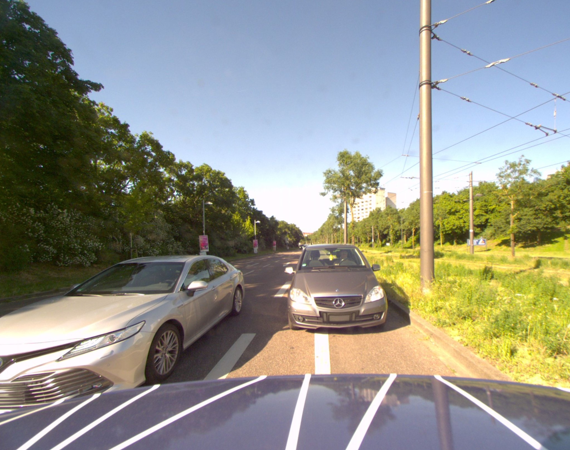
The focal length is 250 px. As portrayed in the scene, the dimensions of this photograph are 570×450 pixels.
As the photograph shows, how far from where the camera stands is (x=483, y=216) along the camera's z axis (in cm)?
4300

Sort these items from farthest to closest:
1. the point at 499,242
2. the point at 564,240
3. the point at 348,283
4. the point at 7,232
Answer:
the point at 499,242 → the point at 564,240 → the point at 7,232 → the point at 348,283

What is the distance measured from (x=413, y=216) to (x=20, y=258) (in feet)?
127

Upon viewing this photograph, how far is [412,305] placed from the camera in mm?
5121

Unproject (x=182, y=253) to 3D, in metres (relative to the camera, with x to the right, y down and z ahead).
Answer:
(-10.30, 2.99, 26.76)

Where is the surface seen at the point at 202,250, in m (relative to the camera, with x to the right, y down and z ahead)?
(-7.96, 2.56, 25.70)

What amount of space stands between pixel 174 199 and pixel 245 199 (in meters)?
21.8

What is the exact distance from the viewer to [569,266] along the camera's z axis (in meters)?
11.6

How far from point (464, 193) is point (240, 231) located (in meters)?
51.2

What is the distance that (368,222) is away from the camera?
60.9 meters

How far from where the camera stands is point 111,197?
2468cm

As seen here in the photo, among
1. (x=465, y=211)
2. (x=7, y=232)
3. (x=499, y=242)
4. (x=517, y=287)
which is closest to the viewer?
(x=517, y=287)

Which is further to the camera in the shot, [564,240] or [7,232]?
[564,240]

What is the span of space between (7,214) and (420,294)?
63.4ft

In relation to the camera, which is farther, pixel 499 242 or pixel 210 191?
pixel 499 242

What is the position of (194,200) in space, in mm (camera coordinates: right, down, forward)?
(-11414, -3009, 34067)

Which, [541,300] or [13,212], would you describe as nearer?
[541,300]

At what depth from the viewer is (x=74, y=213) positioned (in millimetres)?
18860

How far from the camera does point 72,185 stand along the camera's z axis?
12.5 m

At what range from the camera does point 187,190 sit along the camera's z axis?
92.9 ft

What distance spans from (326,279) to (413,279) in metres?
5.87

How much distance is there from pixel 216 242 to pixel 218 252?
8.97 feet

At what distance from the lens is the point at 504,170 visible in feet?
63.9
